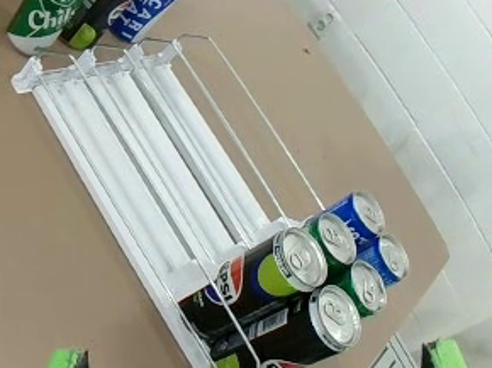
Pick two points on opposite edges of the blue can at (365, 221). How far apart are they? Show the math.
True size ~ 5.0 cm
Edges: (346, 198), (377, 236)
Apparent size = sqrt((377 - 346)**2 + (236 - 198)**2) = 49 px
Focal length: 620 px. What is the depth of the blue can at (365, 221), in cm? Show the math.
Depth = focal length * true size / apparent size = 620 * 5.0 / 49 = 63.3 cm
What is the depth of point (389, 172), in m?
1.028
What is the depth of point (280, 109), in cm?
88.6
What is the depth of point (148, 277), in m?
0.563
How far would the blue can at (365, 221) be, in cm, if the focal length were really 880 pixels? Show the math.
Depth = focal length * true size / apparent size = 880 * 5.0 / 49 = 89.8 cm
